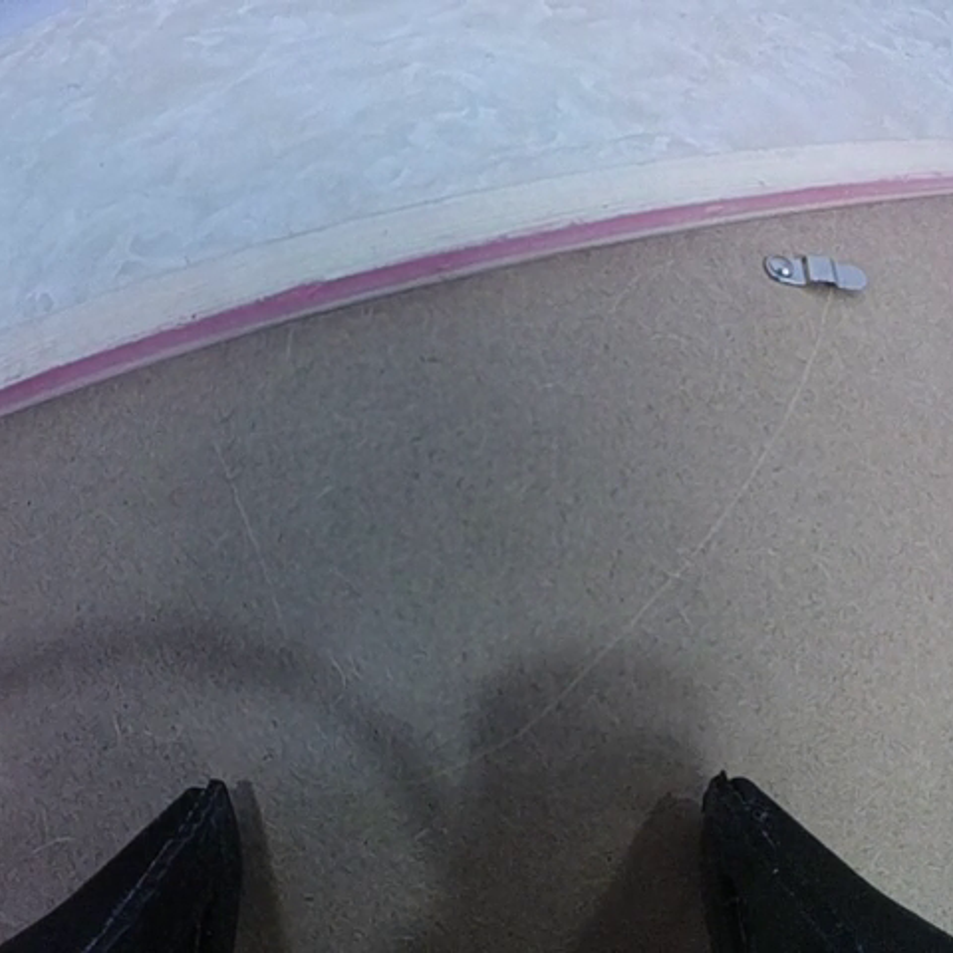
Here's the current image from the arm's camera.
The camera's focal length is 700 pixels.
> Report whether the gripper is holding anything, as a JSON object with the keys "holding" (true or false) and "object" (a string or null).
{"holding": false, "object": null}
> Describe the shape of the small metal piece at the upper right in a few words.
Narrow strip with rounded ends
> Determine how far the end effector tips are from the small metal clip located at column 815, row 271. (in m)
0.129 meters
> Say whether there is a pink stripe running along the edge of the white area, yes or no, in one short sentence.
Yes, a pink stripe runs along the edge of the white area.
